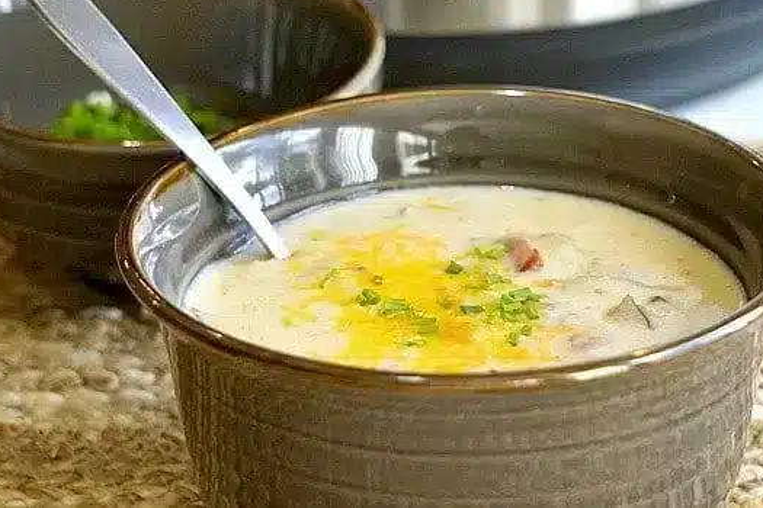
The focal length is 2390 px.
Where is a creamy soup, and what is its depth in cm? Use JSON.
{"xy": [468, 282], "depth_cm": 51.9}
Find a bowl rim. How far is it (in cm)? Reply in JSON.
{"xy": [459, 382], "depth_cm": 44.6}
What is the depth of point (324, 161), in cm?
56.2
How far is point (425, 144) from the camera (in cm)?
56.7
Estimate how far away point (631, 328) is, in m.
0.498
